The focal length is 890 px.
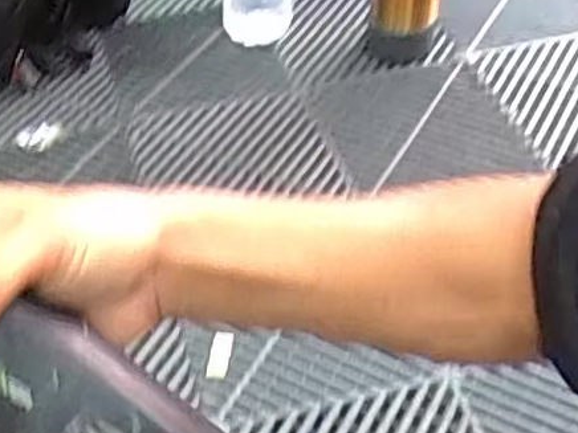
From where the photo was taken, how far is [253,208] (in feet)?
1.26

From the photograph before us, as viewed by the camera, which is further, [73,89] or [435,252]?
[73,89]

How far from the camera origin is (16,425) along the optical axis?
1.038ft

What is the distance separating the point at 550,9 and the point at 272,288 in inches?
32.04

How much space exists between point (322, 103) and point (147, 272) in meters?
0.62

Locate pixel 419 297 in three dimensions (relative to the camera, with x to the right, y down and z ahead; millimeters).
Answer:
(57, 36, 403)

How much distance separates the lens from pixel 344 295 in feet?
1.29

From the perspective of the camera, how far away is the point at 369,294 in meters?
0.40

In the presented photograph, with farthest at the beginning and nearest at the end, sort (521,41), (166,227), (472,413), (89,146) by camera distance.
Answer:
(521,41) → (89,146) → (472,413) → (166,227)

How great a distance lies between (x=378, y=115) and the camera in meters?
0.94

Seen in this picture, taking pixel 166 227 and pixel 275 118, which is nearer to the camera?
pixel 166 227

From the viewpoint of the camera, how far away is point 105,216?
340 mm

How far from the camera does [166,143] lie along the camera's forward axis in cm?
90.9

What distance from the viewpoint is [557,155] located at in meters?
0.93

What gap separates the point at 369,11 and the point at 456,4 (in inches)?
4.76

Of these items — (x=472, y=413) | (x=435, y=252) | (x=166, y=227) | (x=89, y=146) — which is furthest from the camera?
(x=89, y=146)

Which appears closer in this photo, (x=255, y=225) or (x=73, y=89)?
(x=255, y=225)

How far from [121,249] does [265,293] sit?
0.248 feet

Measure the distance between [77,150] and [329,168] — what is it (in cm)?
26.0

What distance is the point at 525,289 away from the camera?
1.351ft

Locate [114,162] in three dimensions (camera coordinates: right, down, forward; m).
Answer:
(-0.178, -0.056, 0.896)

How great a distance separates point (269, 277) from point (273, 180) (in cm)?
50.9

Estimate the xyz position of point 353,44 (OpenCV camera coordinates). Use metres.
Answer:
(0.071, -0.194, 1.014)
